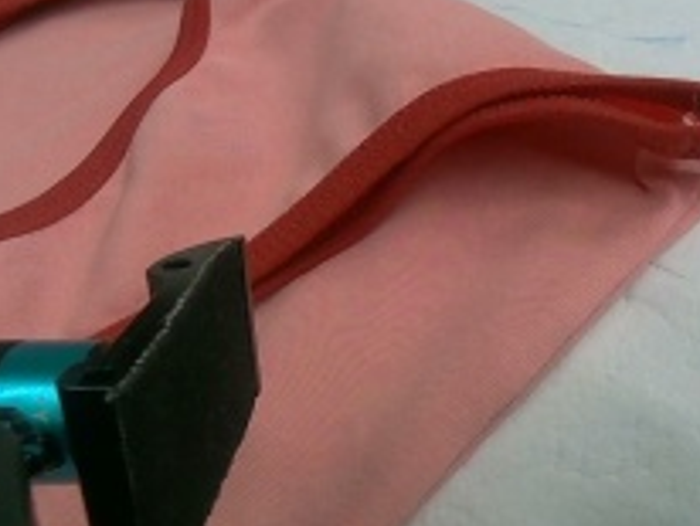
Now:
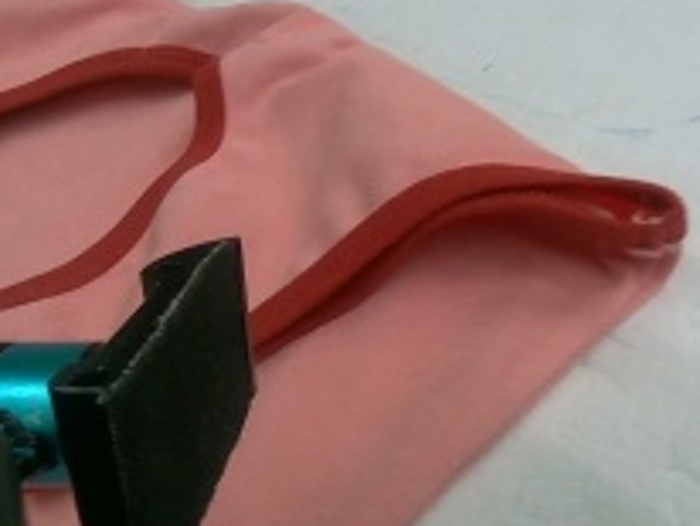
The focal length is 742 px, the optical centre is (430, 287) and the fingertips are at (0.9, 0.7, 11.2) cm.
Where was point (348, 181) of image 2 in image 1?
[350, 95]
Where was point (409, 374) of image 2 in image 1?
[429, 313]
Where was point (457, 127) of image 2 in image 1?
[470, 32]
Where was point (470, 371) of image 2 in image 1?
[498, 308]
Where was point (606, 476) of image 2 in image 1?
[662, 423]
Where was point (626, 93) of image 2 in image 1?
out of view
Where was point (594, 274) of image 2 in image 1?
[634, 193]
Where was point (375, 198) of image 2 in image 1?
[382, 110]
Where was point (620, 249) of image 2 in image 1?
[664, 162]
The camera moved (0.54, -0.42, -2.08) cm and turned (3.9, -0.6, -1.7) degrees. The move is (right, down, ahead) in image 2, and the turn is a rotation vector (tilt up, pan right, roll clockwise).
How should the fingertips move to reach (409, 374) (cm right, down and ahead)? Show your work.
Match in image 1: (429, 313)
Lens distortion: small
Corrected for the turn = (429, 313) rotated by (-3.9, 0.6, 1.7) degrees = (435, 364)
Disparity in x = 435 − 409 = 26 px
Pixels from centre = 435 − 430 = 5 px
Depth = (focal length × move right − pixels from centre × move ahead) / disparity = (742 × 0.54 − 5 × (-2.08)) / 26 = (400.68 − (-10.4)) / 26 = 411.08 / 26 = 15.8 cm
Right of the camera = (x − centre x) × depth / focal length = (409 − 430) × 15.8 / 742 = -0.4 cm
Down from the camera = (y − centre y) × depth / focal length = (374 − 287) × 15.8 / 742 = 1.9 cm
Offset = (right, down, depth) − fingertips = (-0.4, 1.9, 15.8) − (0.9, 0.7, 11.2) = (-1.3, 1.2, 4.6) cm
Between the fingers? no
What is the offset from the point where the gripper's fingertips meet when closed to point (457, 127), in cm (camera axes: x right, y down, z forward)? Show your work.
Match in image 1: (470, 32)
Lens distortion: small
Corrected for the turn = (470, 32) rotated by (-3.9, 0.6, 1.7) degrees = (484, 88)
Disparity in y = 88 − 127 = -39 px
Pixels from centre = 88 − 287 = -199 px
Depth = (focal length × move down − pixels from centre × move ahead) / disparity = (742 × (-0.42) − (-199) × (-2.08)) / (-39) = (-311.64 − 413.92) / (-39) = -725.56 / (-39) = 18.6 cm
Right of the camera = (x − centre x) × depth / focal length = (457 − 430) × 18.6 / 742 = 0.7 cm
Down from the camera = (y − centre y) × depth / focal length = (127 − 287) × 18.6 / 742 = -4.0 cm
Offset = (right, down, depth) − fingertips = (0.7, -4.0, 18.6) − (0.9, 0.7, 11.2) = (-0.2, -4.7, 7.4) cm
Between the fingers? no
